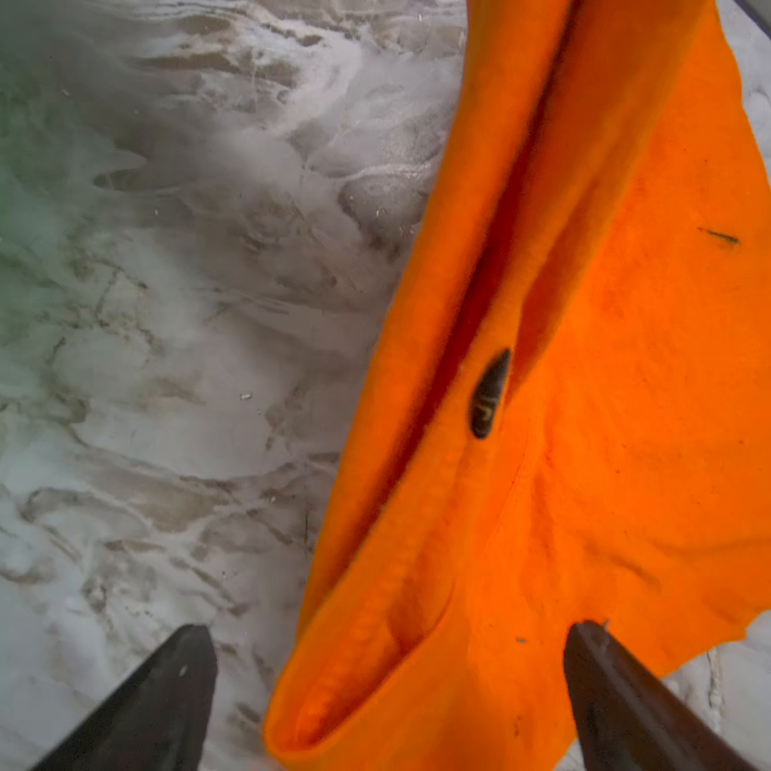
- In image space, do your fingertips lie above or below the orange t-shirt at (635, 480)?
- Below.
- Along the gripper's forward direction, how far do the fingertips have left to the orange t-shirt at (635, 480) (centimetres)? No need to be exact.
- 7 centimetres.
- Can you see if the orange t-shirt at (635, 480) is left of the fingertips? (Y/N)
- N.
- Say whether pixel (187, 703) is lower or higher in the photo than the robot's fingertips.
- Lower.
